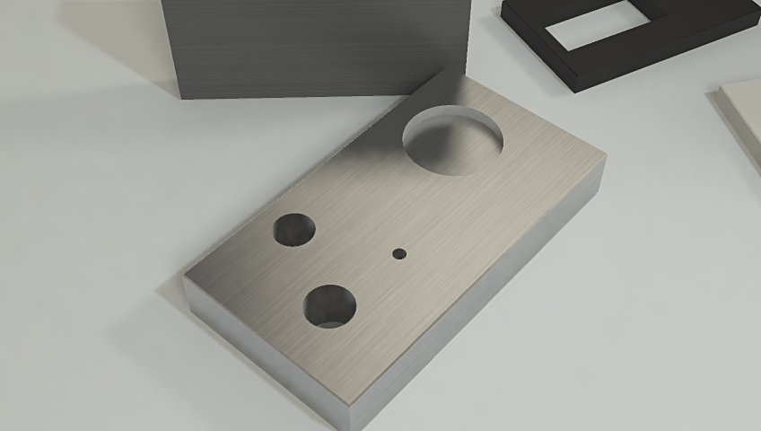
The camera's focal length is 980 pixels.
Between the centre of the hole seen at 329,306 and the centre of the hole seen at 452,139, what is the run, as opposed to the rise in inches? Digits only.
3.3
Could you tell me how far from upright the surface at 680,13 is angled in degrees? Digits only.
90
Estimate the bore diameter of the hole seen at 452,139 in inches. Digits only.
1.4
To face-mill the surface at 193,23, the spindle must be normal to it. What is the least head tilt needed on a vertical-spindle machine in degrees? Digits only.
90
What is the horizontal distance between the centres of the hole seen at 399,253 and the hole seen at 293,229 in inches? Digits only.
1.4
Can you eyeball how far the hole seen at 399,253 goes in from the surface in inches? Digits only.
0.2
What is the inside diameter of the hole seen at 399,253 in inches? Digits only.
0.2
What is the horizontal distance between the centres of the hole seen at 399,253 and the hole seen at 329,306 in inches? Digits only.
1.2
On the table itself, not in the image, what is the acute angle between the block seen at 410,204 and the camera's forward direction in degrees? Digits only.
41
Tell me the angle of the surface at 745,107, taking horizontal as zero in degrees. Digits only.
0
